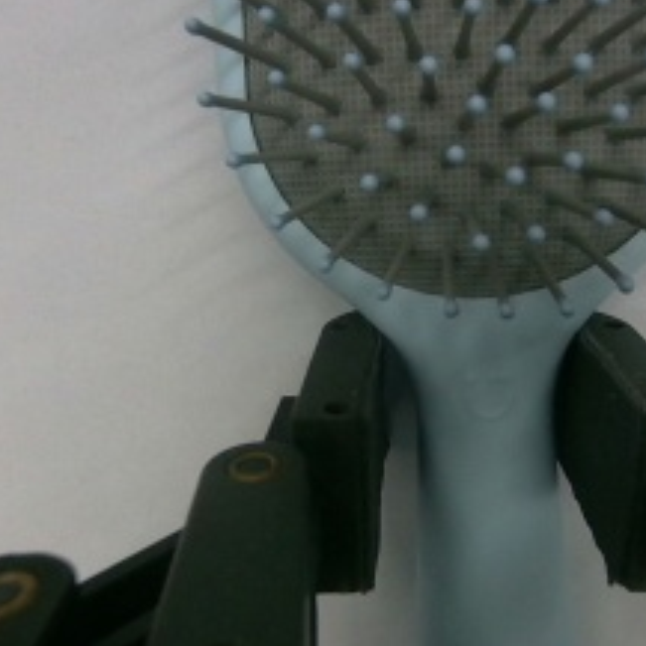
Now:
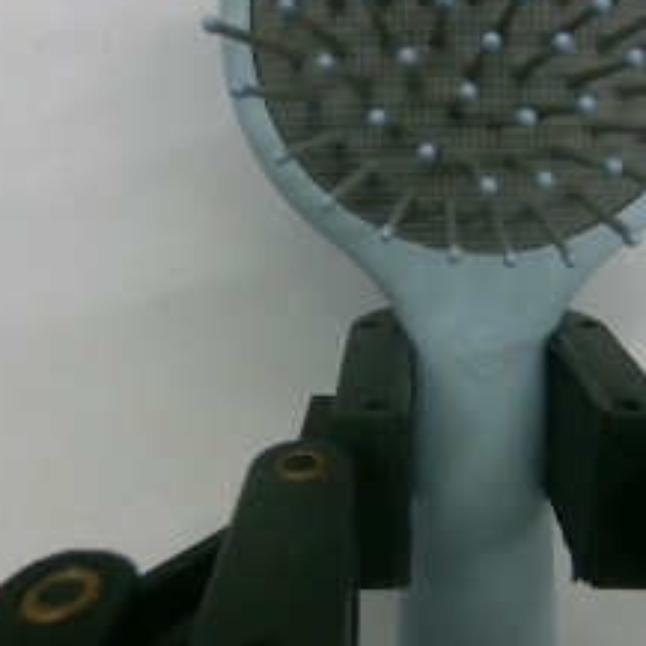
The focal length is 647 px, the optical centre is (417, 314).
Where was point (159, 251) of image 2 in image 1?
[43, 293]
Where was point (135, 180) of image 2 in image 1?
out of view
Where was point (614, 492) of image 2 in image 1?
on the gripper
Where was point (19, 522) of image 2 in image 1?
out of view
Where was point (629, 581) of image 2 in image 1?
on the gripper
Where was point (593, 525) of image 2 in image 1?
on the gripper
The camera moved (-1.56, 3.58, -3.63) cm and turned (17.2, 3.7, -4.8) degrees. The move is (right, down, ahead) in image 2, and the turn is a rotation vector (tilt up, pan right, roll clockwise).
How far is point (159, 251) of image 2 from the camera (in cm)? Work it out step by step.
Same point in image 1: (43, 293)
Lens distortion: small
Corrected for the turn = (43, 293) rotated by (-17.2, -3.7, 4.8) degrees = (-32, 458)
Parallax in y = 458 - 251 = 207 px
Pixels from centre = 458 - 314 = 144 px
Depth = (focal length · move down - pixels from centre · move ahead) / parallax = (647 · 3.58 - 144 · (-3.63)) / 207 = (2316.26 - (-522.72)) / 207 = 2838.98 / 207 = 13.7 cm
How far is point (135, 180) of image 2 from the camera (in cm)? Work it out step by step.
Same point in image 1: out of view, so can't triangulate
Depth ≈ 14.0 cm
